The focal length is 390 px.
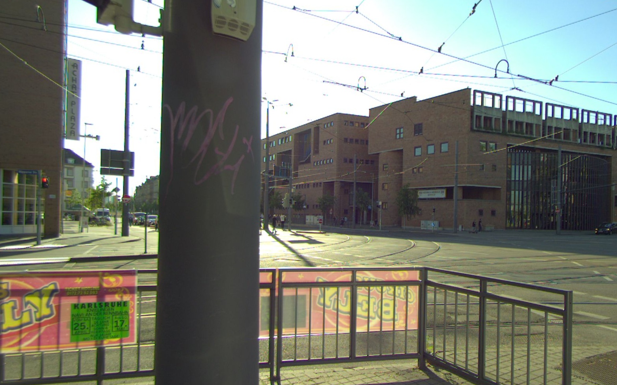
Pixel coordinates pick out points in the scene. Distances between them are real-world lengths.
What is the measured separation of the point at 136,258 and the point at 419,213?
2164 inches

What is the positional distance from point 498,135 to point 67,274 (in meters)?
61.1

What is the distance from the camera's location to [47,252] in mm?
14491

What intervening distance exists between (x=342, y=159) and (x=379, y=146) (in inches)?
367

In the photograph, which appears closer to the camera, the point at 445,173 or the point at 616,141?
the point at 445,173

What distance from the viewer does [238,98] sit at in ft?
6.06

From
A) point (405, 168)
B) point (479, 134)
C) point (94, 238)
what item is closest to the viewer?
point (94, 238)

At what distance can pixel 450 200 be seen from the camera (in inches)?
2274

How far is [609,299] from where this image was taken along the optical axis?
23.3ft

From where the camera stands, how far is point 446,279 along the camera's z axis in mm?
9371

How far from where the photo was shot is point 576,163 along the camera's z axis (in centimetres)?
5956

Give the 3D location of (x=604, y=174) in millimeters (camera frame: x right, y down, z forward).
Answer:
(52743, -3087, 66837)

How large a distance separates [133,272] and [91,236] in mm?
16295

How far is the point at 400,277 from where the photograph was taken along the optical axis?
9448mm

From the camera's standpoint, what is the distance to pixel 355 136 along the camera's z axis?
78.2 metres

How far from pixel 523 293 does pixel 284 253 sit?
8.80 m

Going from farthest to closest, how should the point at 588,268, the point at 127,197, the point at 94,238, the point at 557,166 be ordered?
the point at 557,166, the point at 127,197, the point at 94,238, the point at 588,268

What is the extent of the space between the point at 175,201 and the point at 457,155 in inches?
2366

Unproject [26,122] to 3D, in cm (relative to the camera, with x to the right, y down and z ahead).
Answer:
(-1633, -384, 2388)

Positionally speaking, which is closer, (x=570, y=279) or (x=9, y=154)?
(x=570, y=279)

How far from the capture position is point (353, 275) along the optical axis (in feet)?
31.6

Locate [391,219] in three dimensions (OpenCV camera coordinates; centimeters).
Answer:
(1469, 465, 6800)

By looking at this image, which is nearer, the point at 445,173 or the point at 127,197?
the point at 127,197
